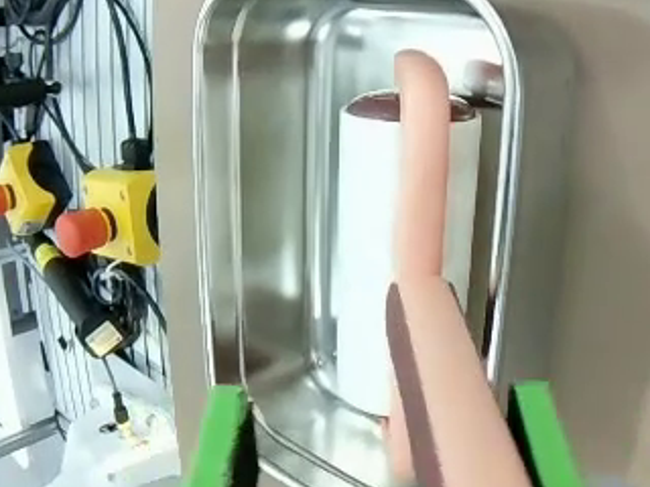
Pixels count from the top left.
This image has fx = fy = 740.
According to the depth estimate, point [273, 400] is 30 cm from the camera.
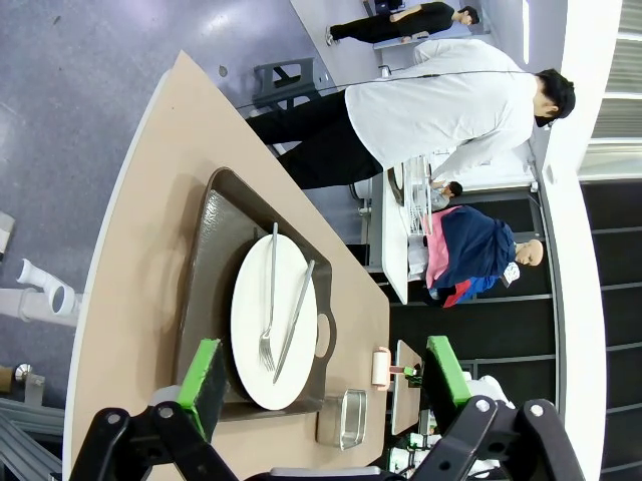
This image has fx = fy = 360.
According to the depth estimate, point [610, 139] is 412 cm from the camera.
